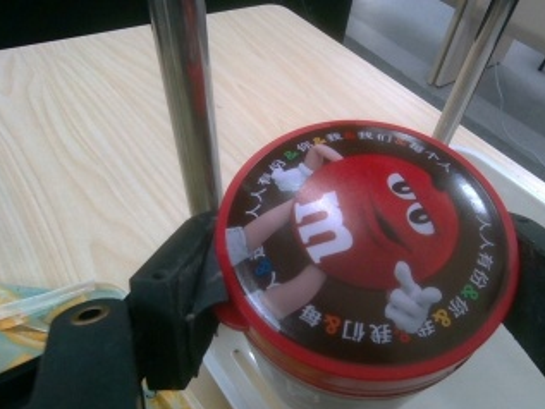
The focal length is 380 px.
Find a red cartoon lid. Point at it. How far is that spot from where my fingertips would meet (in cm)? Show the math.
Where the fingertips would meet: pixel (350, 227), depth ≈ 11.2 cm
Red cartoon lid: pixel (367, 246), depth ≈ 7.6 cm
Forward = object depth - fingertip depth = 7.6 - 11.2 = -3.6 cm
Right of the fingertips ≈ 0.1 cm
Down from the fingertips ≈ 0.2 cm
Straight-line distance = sqrt(forward^2 + right^2 + down^2) = sqrt((-3.6)^2 + 0.1^2 + 0.2^2) = 3.6 cm
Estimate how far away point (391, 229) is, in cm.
7.9
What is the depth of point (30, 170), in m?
0.284
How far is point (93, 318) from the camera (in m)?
0.062
